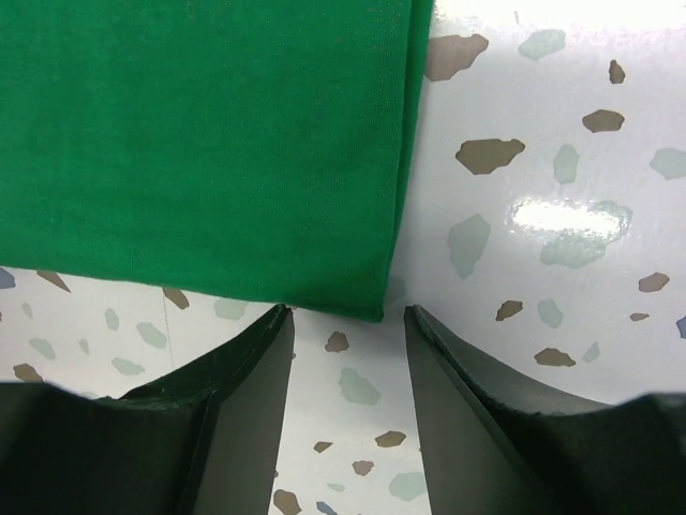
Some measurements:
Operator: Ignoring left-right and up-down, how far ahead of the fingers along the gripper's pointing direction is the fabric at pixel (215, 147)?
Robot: ~3 cm
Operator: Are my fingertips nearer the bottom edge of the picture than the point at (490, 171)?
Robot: yes
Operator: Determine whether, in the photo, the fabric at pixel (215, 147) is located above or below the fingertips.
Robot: above
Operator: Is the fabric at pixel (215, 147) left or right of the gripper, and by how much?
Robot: 4 cm to the left
